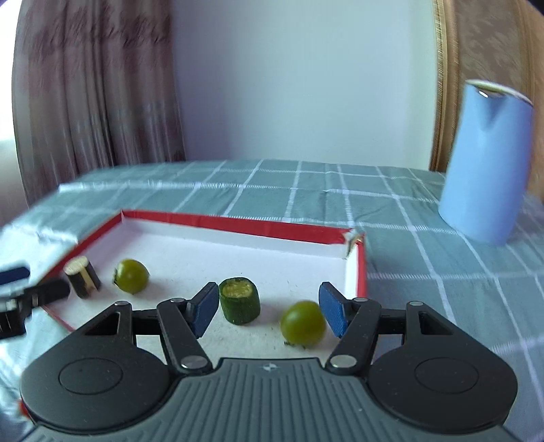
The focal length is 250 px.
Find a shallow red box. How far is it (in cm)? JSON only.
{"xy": [357, 272], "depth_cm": 21.7}
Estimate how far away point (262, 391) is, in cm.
4.7
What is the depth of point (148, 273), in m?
0.24
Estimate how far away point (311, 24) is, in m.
0.77
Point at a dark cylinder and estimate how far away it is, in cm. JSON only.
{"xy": [83, 277], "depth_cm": 21.6}
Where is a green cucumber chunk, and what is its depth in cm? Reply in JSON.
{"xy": [239, 305], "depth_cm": 19.4}
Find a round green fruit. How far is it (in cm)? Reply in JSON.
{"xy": [132, 276], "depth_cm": 22.6}
